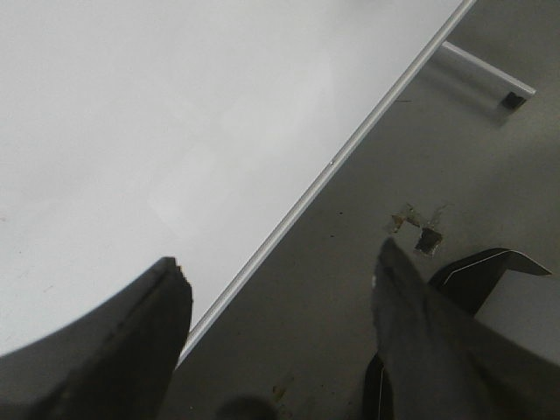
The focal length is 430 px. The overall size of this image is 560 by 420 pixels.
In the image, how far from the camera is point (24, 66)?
0.923ft

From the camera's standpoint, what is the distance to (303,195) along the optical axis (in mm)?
477

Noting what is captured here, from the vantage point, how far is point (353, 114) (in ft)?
1.58

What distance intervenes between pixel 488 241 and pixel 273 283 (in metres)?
0.52

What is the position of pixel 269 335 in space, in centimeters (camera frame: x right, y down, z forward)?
(-2.5, 33.3, 100.4)

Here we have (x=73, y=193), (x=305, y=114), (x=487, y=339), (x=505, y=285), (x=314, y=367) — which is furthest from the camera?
(x=314, y=367)

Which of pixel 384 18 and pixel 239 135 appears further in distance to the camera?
pixel 384 18

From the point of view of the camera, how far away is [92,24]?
295mm

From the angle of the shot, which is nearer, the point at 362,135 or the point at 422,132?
the point at 362,135

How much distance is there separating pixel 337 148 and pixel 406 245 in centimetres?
63.2

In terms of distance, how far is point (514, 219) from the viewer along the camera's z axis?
102.6cm

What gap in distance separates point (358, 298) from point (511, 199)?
0.44 metres

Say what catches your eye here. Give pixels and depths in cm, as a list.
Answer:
- metal bracket [490, 73]: 109.2 cm

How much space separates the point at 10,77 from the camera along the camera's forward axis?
0.916 ft

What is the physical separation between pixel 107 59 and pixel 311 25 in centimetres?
18.7

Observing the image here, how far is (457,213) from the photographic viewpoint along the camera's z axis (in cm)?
104.8

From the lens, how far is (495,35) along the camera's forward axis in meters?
1.18

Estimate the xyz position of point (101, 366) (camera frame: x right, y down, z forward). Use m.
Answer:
(-0.027, 0.026, 0.065)
